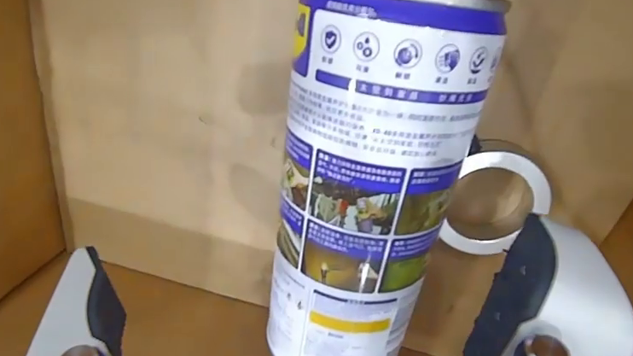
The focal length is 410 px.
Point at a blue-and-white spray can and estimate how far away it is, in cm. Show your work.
Position in the image: (347, 194)
Edges: (290, 81), (475, 132)
Apparent span = √((475 − 290)² + (132 − 81)²) = 192 px
Actual span ≈ 5.9 cm
Depth = focal length × actual span / apparent span = 410 × 5.9 / 192 = 12.6 cm
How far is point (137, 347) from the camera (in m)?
0.207
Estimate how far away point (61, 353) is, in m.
0.084
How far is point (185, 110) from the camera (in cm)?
19.8
